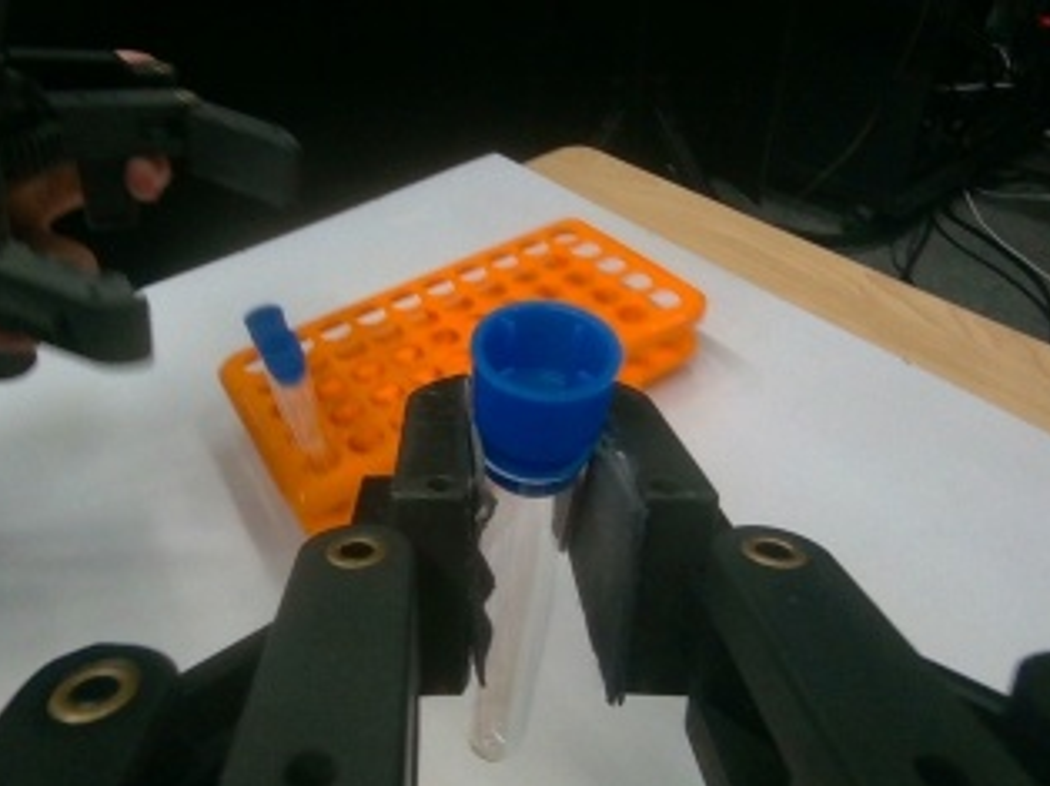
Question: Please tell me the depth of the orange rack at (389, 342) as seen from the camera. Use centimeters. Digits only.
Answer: 39.1

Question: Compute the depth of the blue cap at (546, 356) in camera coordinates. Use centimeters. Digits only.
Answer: 8.2

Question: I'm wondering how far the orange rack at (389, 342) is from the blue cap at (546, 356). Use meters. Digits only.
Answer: 0.313

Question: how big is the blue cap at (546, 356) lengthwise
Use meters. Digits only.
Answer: 0.021

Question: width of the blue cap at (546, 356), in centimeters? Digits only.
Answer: 1.4

